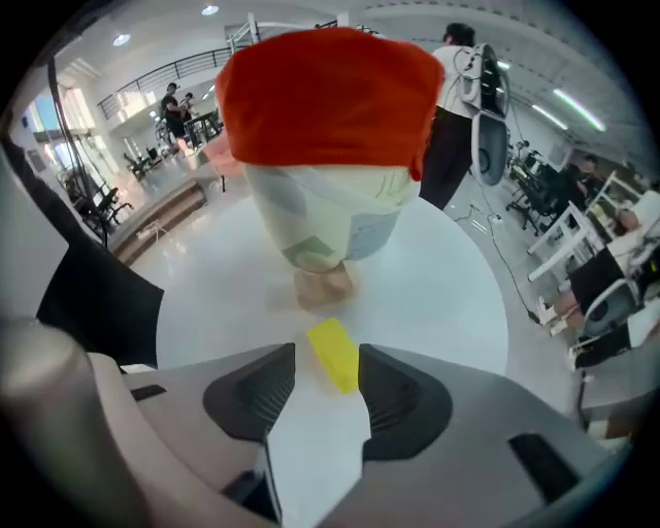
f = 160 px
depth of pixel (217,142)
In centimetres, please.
117.9 cm
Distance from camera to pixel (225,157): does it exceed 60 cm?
Yes
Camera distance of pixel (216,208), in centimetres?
138.2 cm
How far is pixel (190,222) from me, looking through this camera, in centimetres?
130.5 cm
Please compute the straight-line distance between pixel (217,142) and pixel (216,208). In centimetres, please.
74.1 cm
